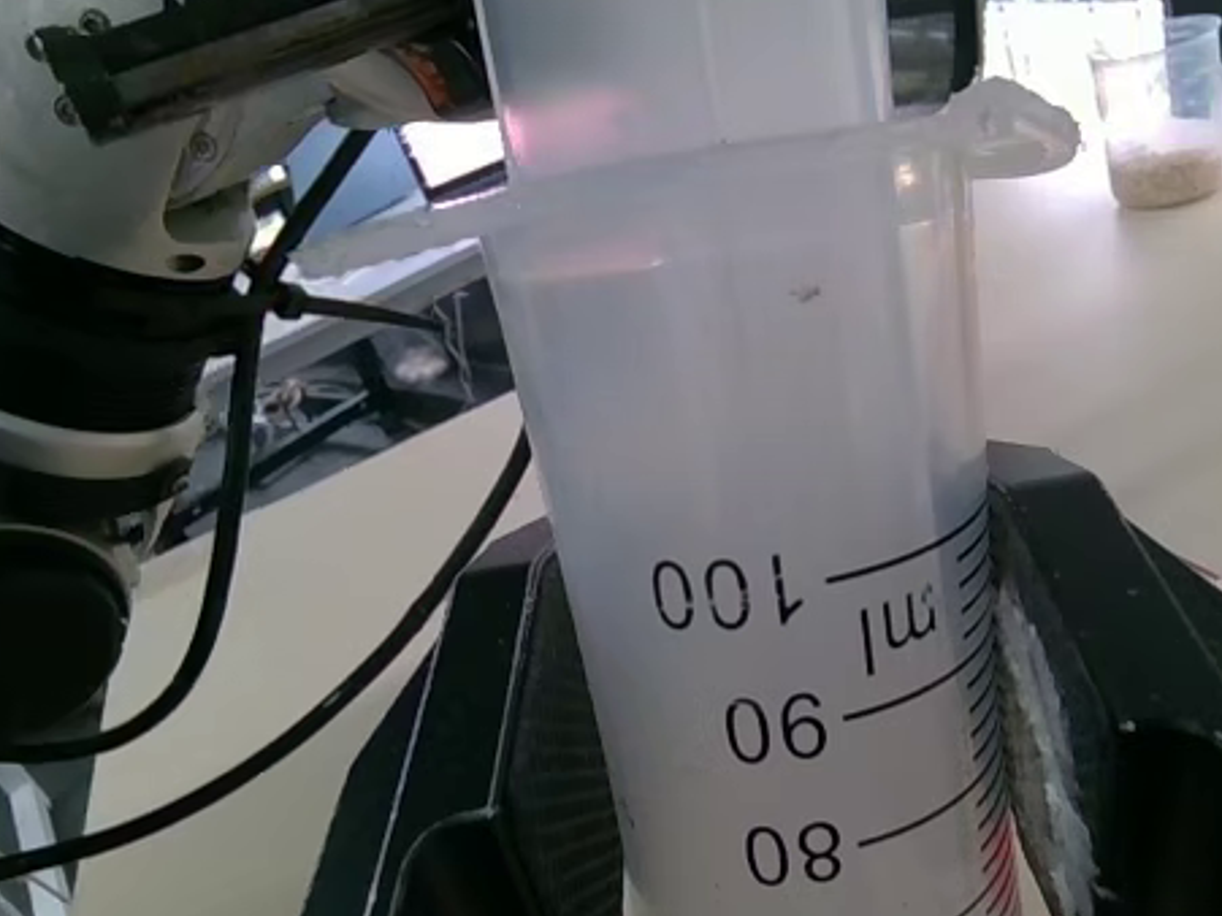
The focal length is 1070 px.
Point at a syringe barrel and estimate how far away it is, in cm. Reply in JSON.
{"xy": [738, 321], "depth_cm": 6.7}
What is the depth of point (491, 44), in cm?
7.1
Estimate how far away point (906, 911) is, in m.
0.08
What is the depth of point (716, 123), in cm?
6.8
